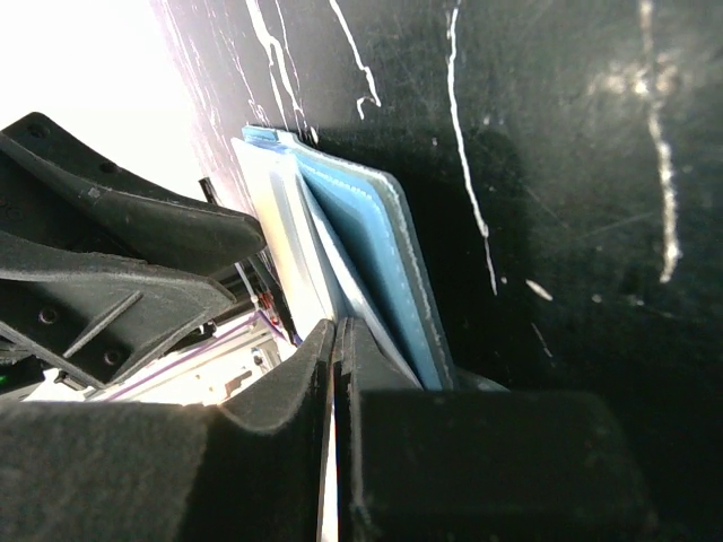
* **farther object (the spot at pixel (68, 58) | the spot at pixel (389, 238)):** spot at pixel (68, 58)
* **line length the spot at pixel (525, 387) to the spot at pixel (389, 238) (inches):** 1.4
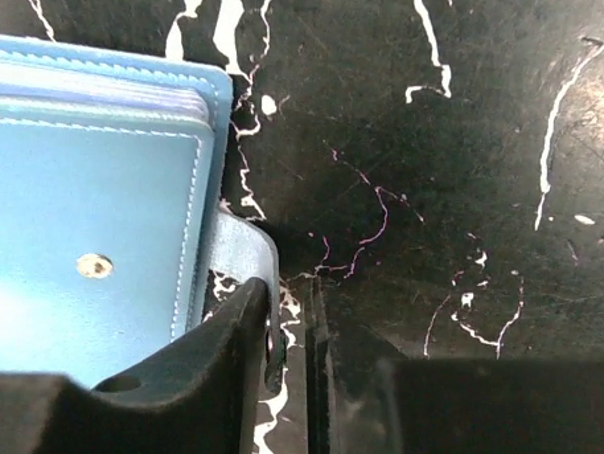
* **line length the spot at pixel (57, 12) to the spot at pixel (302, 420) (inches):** 5.9
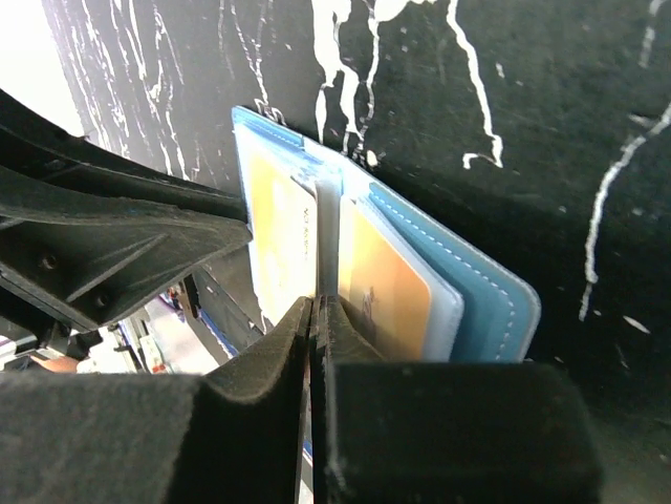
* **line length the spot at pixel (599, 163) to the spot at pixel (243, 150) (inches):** 5.3
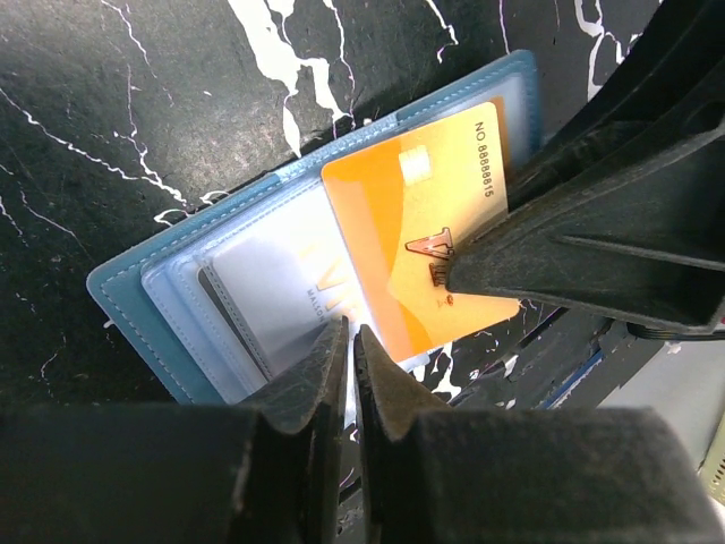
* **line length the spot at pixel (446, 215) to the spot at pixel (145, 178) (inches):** 3.5
